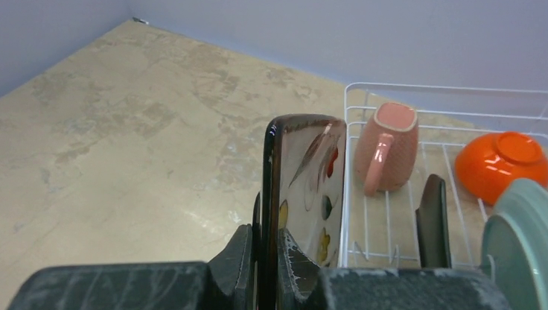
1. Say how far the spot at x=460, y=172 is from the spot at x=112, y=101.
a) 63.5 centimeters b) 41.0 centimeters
a
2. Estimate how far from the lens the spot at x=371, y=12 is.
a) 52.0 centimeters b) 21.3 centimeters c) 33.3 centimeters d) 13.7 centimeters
a
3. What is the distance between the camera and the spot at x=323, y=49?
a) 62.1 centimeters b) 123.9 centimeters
a
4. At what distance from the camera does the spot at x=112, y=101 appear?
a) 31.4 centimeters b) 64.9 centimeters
b
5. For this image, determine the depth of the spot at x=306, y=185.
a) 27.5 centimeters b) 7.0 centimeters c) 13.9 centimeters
c
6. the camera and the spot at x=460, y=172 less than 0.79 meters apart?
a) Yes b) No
a
